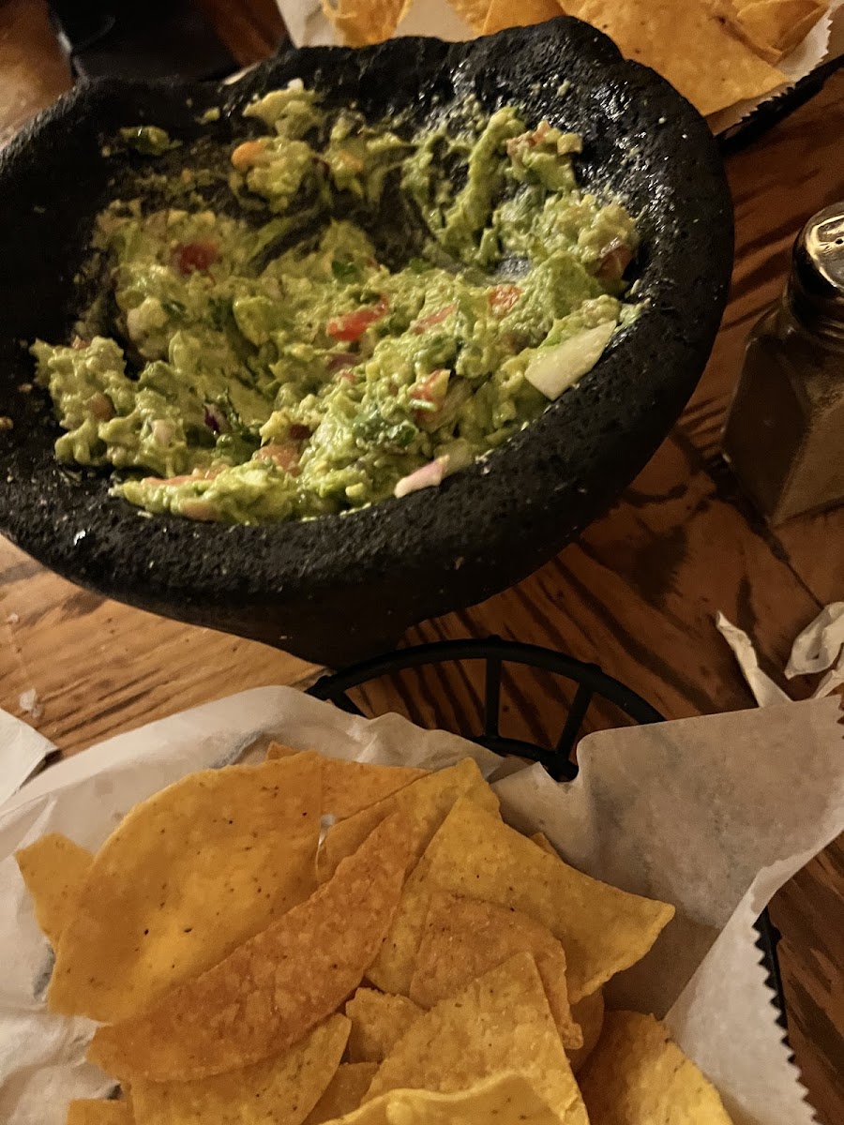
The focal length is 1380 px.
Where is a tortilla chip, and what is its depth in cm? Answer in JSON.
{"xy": [268, 978], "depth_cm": 30.6}
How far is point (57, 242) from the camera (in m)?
0.344
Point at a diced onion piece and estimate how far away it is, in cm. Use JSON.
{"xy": [568, 360], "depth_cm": 29.1}
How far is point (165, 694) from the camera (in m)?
0.361
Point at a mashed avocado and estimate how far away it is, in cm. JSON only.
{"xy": [328, 322], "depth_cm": 33.7}
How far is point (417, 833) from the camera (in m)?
0.315
